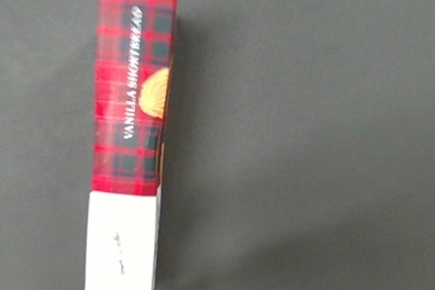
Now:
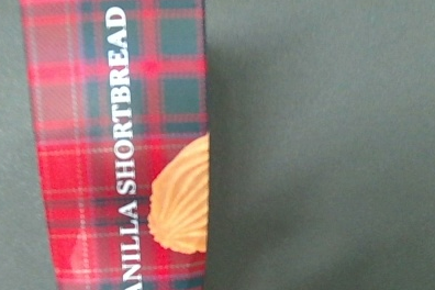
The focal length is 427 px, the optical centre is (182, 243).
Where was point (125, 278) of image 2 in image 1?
[126, 123]
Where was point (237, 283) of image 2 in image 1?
[181, 165]
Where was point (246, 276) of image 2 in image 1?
[187, 161]
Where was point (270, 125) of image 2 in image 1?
[209, 68]
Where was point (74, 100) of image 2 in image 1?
[110, 35]
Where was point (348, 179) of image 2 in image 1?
[252, 106]
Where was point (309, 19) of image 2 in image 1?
[237, 4]
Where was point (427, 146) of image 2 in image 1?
[300, 91]
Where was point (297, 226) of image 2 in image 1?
[220, 133]
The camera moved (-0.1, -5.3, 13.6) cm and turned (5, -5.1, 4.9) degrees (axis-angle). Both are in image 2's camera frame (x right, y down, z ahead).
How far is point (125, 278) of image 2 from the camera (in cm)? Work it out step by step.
In image 1: (126, 123)
Lens distortion: small
With the camera's turn undone = (126, 123) rotated by (-5, 5.1, -4.9) degrees = (157, 167)
Parallax in y = 167 - 278 = -111 px
Pixels from centre = 167 - 243 = -76 px
Depth = (focal length × move down - pixels from centre × move ahead) / parallax = (427 × (-5.3) - (-76) × 13.6) / (-111) = (-2263.1 - (-1033.6)) / (-111) = -1229.5 / (-111) = 11.1 cm
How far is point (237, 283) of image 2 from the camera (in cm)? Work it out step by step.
In image 1: (181, 165)
Lens distortion: small
With the camera's turn undone = (181, 165) rotated by (-5, 5.1, -4.9) degrees = (214, 202)
Parallax in y = 202 - 283 = -81 px
Pixels from centre = 202 - 243 = -41 px
Depth = (focal length × move down - pixels from centre × move ahead) / parallax = (427 × (-5.3) - (-41) × 13.6) / (-81) = (-2263.1 - (-557.6)) / (-81) = -1705.5 / (-81) = 21.1 cm
